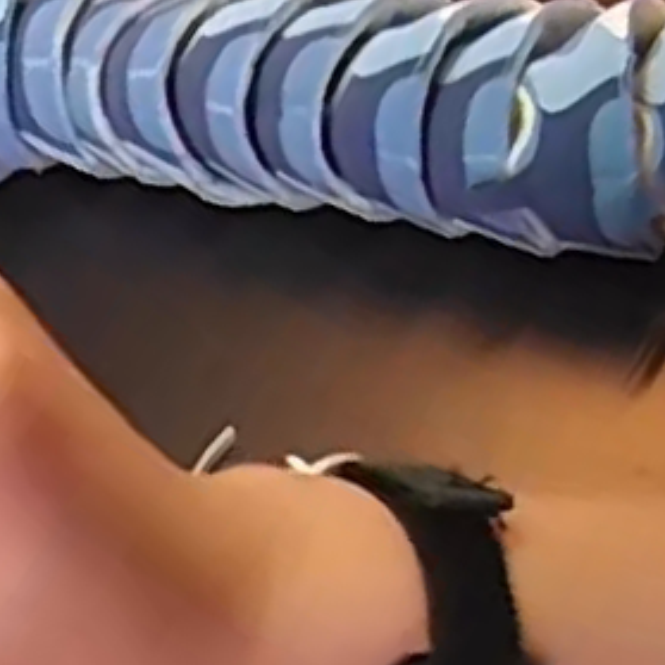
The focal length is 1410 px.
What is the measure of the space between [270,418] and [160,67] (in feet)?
0.532

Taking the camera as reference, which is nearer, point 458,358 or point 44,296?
point 458,358

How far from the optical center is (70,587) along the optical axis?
0.216 m

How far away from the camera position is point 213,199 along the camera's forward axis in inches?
23.78

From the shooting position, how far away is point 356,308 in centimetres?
60.9

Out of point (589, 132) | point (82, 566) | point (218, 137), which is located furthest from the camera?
point (218, 137)

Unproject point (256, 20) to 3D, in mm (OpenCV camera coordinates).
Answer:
(-31, -127, 569)

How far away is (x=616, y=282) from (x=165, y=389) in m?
0.212

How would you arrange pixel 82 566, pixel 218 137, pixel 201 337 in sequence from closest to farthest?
pixel 82 566
pixel 218 137
pixel 201 337

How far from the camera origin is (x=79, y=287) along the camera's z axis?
64.9 cm

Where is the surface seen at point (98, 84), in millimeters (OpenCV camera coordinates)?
(-98, -104, 591)

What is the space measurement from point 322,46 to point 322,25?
0.76 inches

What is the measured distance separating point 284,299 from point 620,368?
15.3 cm

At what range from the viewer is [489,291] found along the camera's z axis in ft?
1.911

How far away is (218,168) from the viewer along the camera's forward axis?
1.929ft

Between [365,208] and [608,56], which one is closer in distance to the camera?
[608,56]

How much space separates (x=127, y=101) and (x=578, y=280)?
0.654 feet

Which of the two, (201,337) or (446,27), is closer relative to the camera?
(446,27)

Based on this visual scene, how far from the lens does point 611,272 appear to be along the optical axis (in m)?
0.566

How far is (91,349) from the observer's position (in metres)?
0.652

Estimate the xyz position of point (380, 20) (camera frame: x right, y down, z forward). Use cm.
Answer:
(1.9, -12.6, 56.3)

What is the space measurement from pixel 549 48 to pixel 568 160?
5.6cm

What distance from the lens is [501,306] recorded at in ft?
1.907
